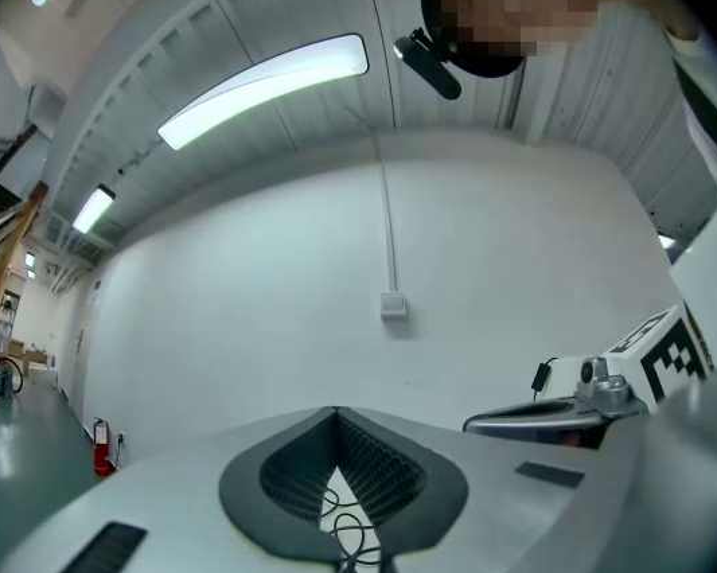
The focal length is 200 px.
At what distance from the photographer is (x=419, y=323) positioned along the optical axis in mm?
706

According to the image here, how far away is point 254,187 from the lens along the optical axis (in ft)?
4.241

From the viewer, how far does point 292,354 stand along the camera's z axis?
2.413 ft

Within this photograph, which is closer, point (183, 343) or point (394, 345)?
point (394, 345)

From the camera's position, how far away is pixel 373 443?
6.9cm

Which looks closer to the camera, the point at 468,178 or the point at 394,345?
the point at 394,345

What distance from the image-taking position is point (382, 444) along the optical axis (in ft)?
0.212

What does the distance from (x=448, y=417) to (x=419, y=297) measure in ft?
1.400

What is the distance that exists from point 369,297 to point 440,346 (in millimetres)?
314

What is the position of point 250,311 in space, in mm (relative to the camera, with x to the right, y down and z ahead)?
(-498, 109, 856)

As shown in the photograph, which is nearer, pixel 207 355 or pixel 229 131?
pixel 207 355

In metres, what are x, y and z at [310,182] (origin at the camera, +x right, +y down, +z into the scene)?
(-0.286, -0.649, 1.173)

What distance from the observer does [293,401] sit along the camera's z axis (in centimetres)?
65.6

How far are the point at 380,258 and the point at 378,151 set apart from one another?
822mm

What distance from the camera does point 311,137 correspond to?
1346mm

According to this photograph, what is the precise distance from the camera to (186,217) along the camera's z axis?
4.634 ft

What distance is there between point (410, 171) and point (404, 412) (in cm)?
115.1

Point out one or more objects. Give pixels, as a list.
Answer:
- cord (346, 522)
